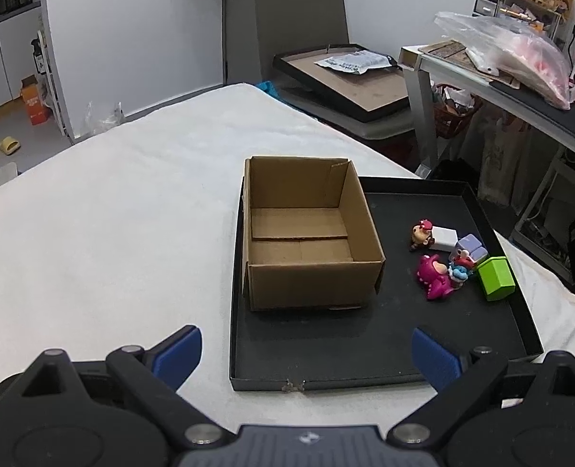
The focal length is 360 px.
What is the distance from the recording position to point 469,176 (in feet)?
3.08

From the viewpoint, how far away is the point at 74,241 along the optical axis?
48.7 cm

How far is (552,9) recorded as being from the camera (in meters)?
0.49

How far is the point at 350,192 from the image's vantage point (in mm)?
475

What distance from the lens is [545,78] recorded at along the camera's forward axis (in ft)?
1.44

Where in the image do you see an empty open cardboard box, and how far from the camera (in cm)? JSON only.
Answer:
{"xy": [307, 232], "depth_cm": 49.9}

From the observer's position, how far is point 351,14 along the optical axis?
104.7 centimetres

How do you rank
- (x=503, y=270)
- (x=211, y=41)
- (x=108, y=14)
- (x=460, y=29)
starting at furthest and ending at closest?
(x=211, y=41)
(x=108, y=14)
(x=460, y=29)
(x=503, y=270)

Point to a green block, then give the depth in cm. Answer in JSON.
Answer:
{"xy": [496, 279], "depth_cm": 41.5}

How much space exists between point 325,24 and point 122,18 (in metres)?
0.92

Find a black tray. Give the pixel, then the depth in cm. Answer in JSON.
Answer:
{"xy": [360, 347], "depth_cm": 38.9}

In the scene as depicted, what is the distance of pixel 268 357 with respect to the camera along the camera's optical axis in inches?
14.74

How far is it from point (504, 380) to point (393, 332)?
343 millimetres

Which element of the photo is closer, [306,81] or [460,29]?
[460,29]

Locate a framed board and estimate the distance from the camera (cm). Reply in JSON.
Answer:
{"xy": [350, 79], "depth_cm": 92.8}

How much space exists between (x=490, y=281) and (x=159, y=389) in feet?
1.52

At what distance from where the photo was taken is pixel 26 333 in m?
0.37

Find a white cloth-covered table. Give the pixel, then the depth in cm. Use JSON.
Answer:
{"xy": [97, 213], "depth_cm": 53.3}

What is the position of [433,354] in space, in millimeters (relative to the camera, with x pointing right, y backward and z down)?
(48, -106, 40)

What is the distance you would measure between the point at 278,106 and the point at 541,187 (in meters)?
0.66

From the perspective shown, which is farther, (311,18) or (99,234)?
(311,18)

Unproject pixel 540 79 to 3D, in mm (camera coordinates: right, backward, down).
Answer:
(414, -438, -262)
